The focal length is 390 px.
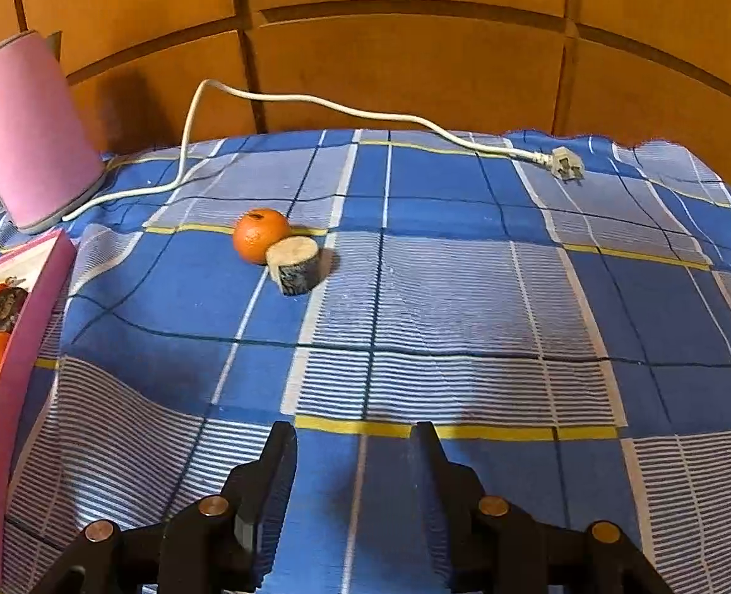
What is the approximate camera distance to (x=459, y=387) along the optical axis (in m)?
0.182

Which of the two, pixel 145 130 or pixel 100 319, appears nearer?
pixel 100 319

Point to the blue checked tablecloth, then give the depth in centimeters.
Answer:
[487, 298], 22.6 centimeters

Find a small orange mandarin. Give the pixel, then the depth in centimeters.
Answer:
(261, 235), 23.9 centimeters

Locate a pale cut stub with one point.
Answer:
(296,264)

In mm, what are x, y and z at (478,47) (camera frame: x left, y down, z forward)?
(-130, -288, 366)

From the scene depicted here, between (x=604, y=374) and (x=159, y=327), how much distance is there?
0.261 meters

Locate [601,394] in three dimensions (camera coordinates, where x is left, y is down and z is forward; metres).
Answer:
(-0.124, 0.048, 0.172)

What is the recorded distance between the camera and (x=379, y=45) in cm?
37.7

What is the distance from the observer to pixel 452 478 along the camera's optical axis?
0.086 m

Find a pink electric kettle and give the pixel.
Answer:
[29, 134]

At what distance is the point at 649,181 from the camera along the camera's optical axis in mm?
350

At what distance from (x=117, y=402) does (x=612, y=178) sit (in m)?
0.475

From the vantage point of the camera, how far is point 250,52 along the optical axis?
39.1 centimetres

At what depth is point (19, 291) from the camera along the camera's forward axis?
8.12 inches

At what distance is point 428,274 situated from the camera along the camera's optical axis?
0.796ft

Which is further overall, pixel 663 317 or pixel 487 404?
pixel 663 317

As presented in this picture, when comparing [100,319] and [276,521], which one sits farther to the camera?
[100,319]

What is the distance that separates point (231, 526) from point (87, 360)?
0.158 m

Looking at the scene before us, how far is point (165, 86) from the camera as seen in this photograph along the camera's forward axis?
0.411 metres

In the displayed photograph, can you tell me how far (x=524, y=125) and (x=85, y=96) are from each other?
611 mm
